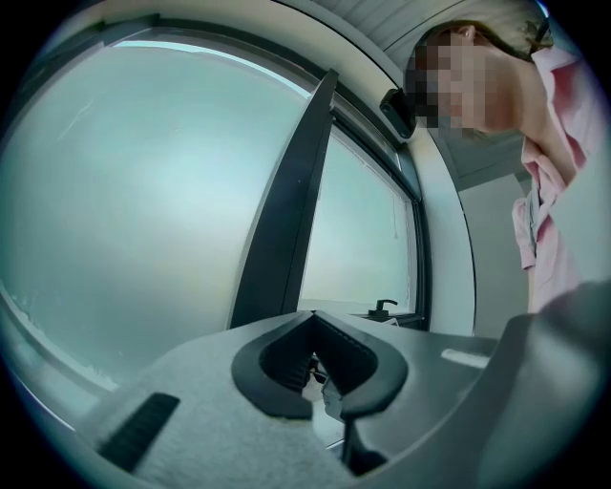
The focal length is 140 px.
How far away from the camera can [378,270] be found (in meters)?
0.583

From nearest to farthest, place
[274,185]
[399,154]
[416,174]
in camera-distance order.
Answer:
[274,185] < [416,174] < [399,154]

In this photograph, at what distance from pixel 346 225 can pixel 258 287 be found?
39.4 cm

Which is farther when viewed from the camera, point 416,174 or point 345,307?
point 416,174

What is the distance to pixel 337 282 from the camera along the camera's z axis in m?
0.451

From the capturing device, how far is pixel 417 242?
77.4 centimetres

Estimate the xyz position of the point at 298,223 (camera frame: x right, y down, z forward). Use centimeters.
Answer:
(-1.9, -3.6, 27.5)

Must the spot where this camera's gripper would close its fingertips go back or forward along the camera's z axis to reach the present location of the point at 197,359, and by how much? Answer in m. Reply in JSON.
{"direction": "back", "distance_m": 0.066}

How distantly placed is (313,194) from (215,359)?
35.0 centimetres

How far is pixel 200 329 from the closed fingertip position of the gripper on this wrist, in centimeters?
21.8

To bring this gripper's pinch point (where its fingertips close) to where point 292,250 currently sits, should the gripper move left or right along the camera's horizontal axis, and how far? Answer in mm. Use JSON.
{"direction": "left", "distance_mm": 36}

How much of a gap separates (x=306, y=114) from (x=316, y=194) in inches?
10.70

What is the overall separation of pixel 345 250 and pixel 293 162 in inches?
12.88

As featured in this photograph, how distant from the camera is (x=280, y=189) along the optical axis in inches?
10.43

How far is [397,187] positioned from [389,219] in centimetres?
23.7

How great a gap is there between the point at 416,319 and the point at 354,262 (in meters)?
0.514

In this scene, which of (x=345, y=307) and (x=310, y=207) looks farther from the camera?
(x=345, y=307)

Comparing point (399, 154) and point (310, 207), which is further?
point (399, 154)

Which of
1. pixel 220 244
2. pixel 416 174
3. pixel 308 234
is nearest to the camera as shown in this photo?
pixel 220 244

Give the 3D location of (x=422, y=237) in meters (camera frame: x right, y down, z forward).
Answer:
(0.717, -0.034, 0.769)

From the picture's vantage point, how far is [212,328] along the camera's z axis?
195mm

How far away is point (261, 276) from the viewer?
0.722 feet

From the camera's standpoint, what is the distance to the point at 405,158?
1053mm

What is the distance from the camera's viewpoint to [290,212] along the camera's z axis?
0.269m

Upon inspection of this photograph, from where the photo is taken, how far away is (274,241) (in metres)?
0.243

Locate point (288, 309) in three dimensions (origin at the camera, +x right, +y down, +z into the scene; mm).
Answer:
(-38, 130, 262)

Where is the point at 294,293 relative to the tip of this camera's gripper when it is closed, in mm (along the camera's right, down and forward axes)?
(-35, 47, 164)
